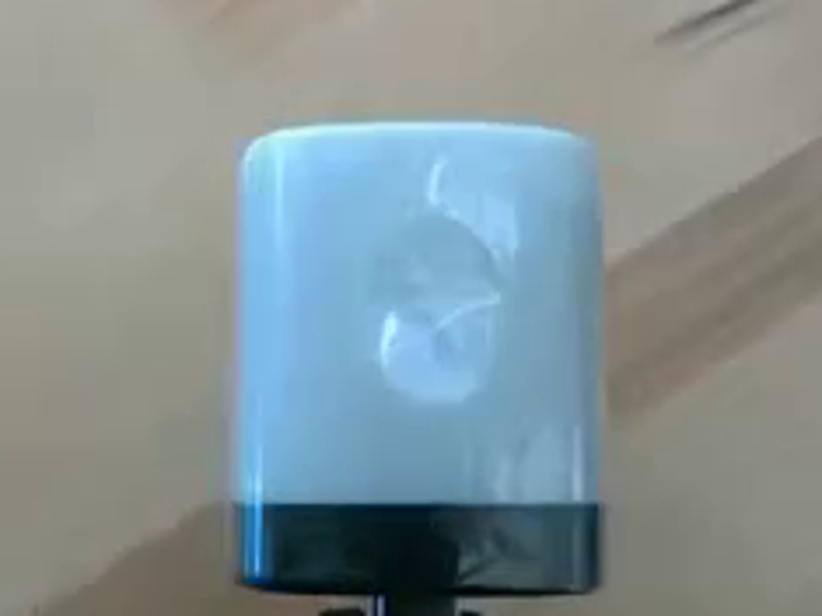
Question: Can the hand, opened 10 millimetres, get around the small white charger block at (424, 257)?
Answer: no

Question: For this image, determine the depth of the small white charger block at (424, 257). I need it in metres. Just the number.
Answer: 0.089

